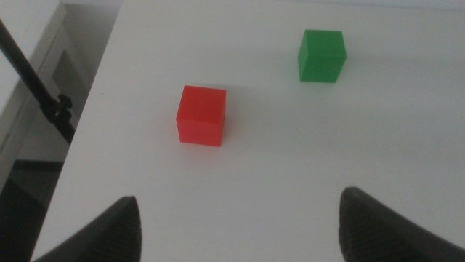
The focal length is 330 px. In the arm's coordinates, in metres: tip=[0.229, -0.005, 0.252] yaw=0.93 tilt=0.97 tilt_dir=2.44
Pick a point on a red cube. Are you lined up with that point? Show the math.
Red cube: pixel (201, 116)
Where the gripper would land, going straight down: below the picture
Error right in the picture ~ -0.024 m
Error up in the picture ~ 0.181 m
Picture right, in the arm's axes = (cos(yaw), sin(yaw)) = (cos(0.93), sin(0.93)) = (0.598, 0.802)
Picture up, in the arm's axes = (-sin(yaw), cos(yaw)) = (-0.802, 0.598)
Move = error right * picture right + error up * picture up = -0.024 * (0.598, 0.802) + 0.181 * (-0.802, 0.598) = (-0.160, 0.089) m
New position = tip + move = (0.229, -0.005) + (-0.160, 0.089) = (0.069, 0.084) m
Length of the move = sqrt((-0.160)**2 + 0.089**2) = 0.183 m
Lined up (within 0.02 m)? 0.183 >= 0.02, so no
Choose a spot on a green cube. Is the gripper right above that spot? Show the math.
Green cube: pixel (322, 55)
Where the gripper would land, going straight down: below the picture
Error right in the picture ~ 0.129 m
Error up in the picture ~ 0.281 m
Picture right, in the arm's axes = (cos(yaw), sin(yaw)) = (cos(0.93), sin(0.93)) = (0.598, 0.802)
Picture up, in the arm's axes = (-sin(yaw), cos(yaw)) = (-0.802, 0.598)
Move = error right * picture right + error up * picture up = 0.129 * (0.598, 0.802) + 0.281 * (-0.802, 0.598) = (-0.148, 0.271) m
New position = tip + move = (0.229, -0.005) + (-0.148, 0.271) = (0.081, 0.266) m
Length of the move = sqrt((-0.148)**2 + 0.271**2) = 0.309 m
Lined up (within 0.02 m)? 0.309 >= 0.02, so no
